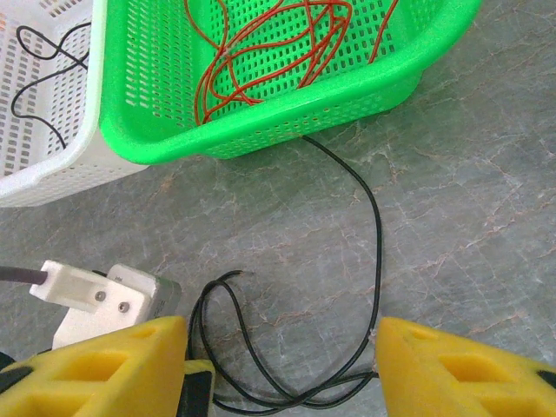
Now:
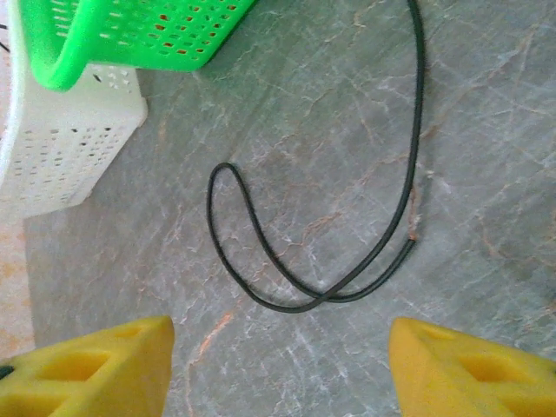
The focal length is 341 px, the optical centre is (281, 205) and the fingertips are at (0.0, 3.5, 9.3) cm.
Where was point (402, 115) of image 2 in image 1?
[368, 267]
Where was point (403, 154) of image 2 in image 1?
[362, 292]
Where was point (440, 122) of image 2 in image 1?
[388, 282]
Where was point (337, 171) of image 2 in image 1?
[316, 285]
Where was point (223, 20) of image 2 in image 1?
[259, 141]
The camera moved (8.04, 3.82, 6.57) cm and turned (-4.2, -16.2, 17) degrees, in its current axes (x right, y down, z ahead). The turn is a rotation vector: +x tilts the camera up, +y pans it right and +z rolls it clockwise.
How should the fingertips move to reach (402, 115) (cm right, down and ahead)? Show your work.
In image 1: (368, 267)
Lens distortion: small
With the camera's turn undone = (368, 267) rotated by (4.2, 16.2, -17) degrees = (492, 201)
Shift in x = 492 - 402 = 90 px
Pixels from centre = 492 - 281 = 211 px
Depth = (focal length * move right - pixels from centre * move ahead) / shift = (341 * 8.04 - 211 * 6.57) / 90 = (2741.64 - 1386.27) / 90 = 1355.37 / 90 = 15.1 cm
Right of the camera = (x - centre x) * depth / focal length = (402 - 281) * 15.1 / 341 = 5.4 cm
Down from the camera = (y - centre y) * depth / focal length = (115 - 205) * 15.1 / 341 = -4.0 cm
Offset = (right, down, depth) - fingertips = (5.4, -4.0, 15.1) - (0.0, 3.5, 9.3) = (5.4, -7.5, 5.8) cm
Would closing now pinch that exact spot? no
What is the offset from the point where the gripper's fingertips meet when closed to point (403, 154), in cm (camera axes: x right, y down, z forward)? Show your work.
In image 1: (362, 292)
Lens distortion: small
With the camera's turn undone = (362, 292) rotated by (4.2, 16.2, -17) degrees = (493, 230)
Shift in x = 493 - 403 = 90 px
Pixels from centre = 493 - 281 = 212 px
Depth = (focal length * move right - pixels from centre * move ahead) / shift = (341 * 8.04 - 212 * 6.57) / 90 = (2741.64 - 1392.84) / 90 = 1348.8 / 90 = 15.0 cm
Right of the camera = (x - centre x) * depth / focal length = (403 - 281) * 15.0 / 341 = 5.4 cm
Down from the camera = (y - centre y) * depth / focal length = (154 - 205) * 15.0 / 341 = -2.2 cm
Offset = (right, down, depth) - fingertips = (5.4, -2.2, 15.0) - (0.0, 3.5, 9.3) = (5.4, -5.7, 5.7) cm
Would closing now pinch that exact spot? no
